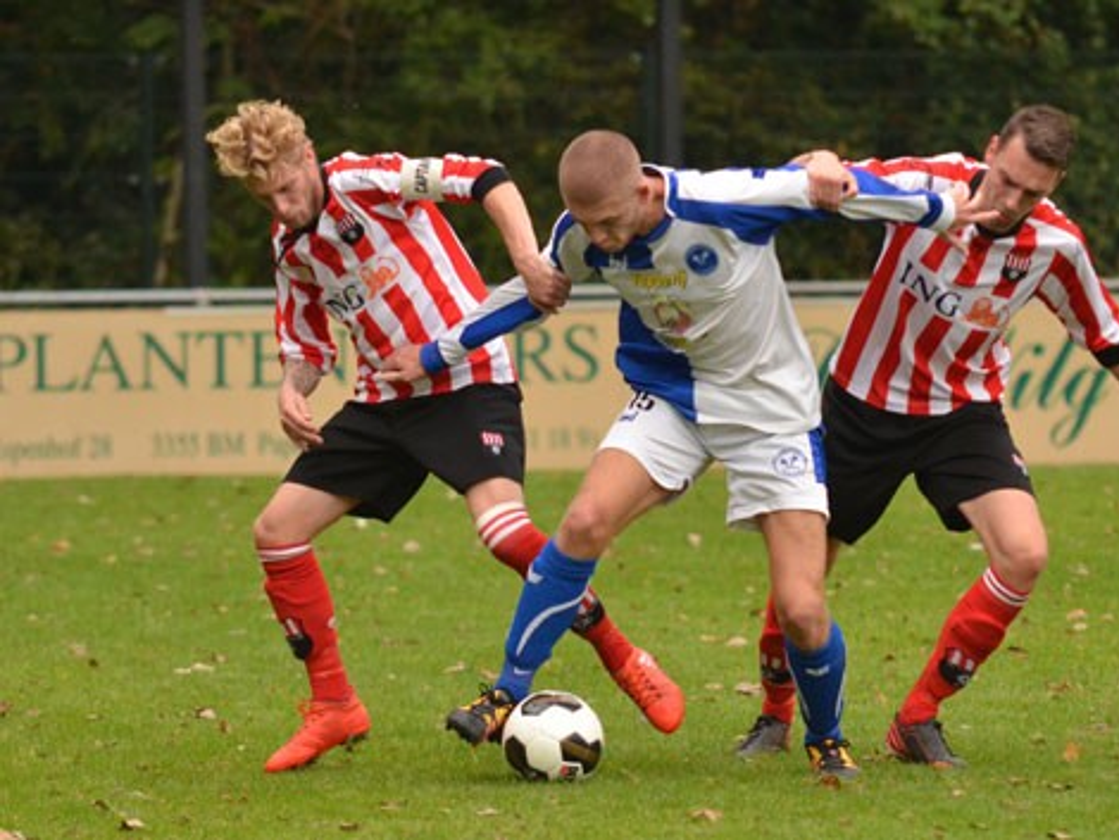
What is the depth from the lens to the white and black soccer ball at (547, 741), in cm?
1482.0
